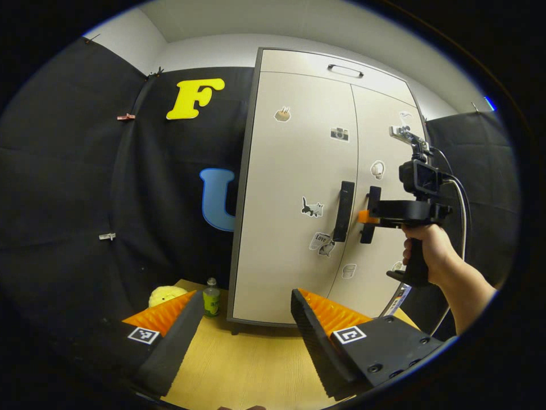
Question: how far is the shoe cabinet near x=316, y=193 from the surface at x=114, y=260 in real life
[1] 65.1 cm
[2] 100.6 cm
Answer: 2

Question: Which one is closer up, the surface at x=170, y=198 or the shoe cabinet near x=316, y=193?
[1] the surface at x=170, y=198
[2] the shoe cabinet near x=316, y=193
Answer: 2

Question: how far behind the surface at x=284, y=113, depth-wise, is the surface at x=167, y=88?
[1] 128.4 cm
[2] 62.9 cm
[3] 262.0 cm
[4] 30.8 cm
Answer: 4

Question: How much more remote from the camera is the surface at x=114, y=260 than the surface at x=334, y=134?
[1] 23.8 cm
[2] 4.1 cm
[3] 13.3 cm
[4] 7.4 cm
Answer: 1

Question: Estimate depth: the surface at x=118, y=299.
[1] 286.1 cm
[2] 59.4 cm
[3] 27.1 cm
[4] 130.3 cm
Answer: 2

